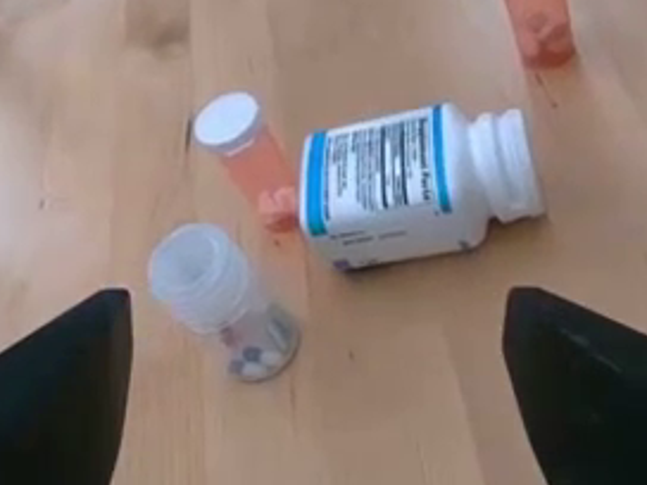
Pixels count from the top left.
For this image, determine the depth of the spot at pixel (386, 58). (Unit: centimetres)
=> approx. 36.9 centimetres
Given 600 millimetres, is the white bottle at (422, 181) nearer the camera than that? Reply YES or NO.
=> YES
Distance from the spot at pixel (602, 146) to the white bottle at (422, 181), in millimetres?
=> approx. 78 millimetres
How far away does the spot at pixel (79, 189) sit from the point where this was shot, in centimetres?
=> approx. 39.9 centimetres
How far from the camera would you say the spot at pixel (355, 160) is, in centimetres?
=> approx. 28.3 centimetres
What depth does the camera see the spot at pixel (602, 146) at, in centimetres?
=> approx. 29.7 centimetres
